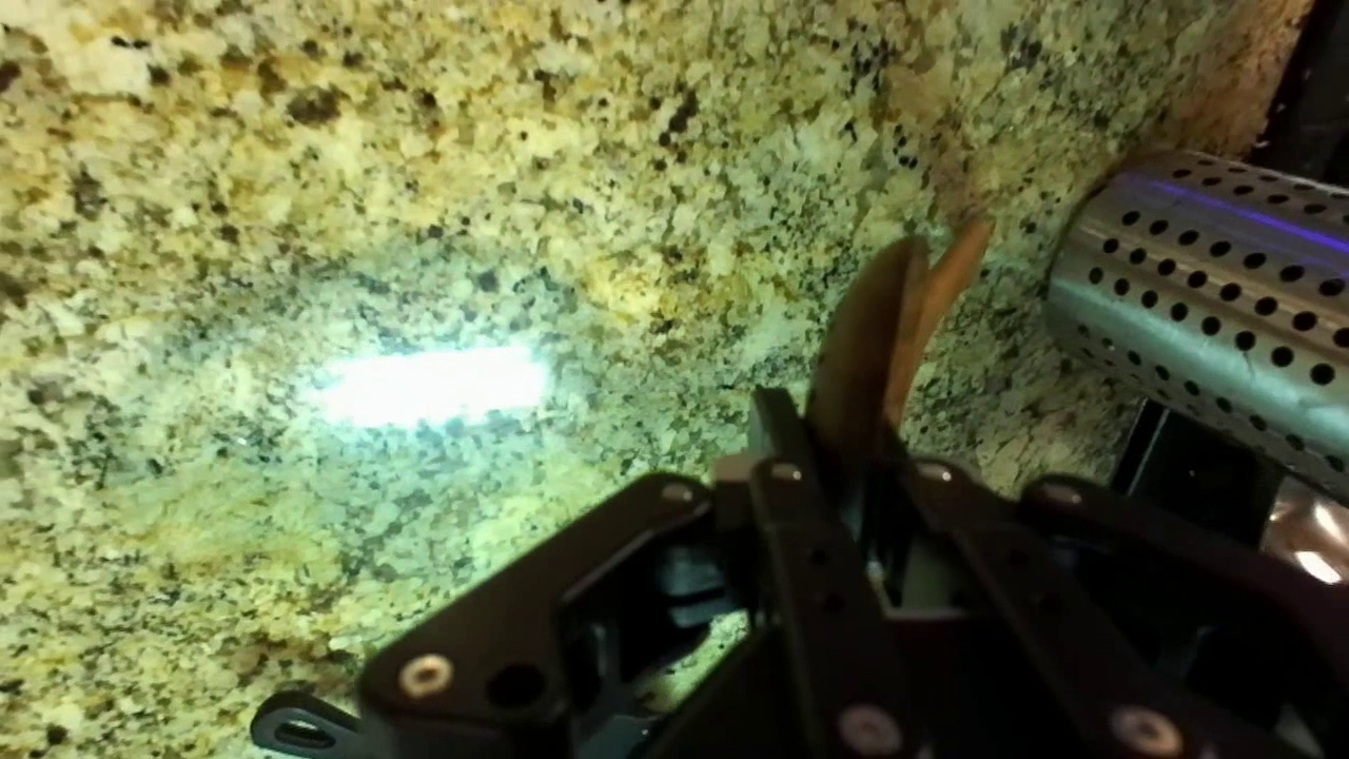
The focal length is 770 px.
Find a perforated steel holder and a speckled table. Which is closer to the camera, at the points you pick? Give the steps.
Perforated steel holder: pixel (1213, 307), depth ≈ 32.8 cm
Speckled table: pixel (422, 210), depth ≈ 27.3 cm
Compare the depths: 27.3 < 32.8
Closer: speckled table
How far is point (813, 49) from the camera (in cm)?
30.0
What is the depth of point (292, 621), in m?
0.330
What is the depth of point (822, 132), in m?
0.318
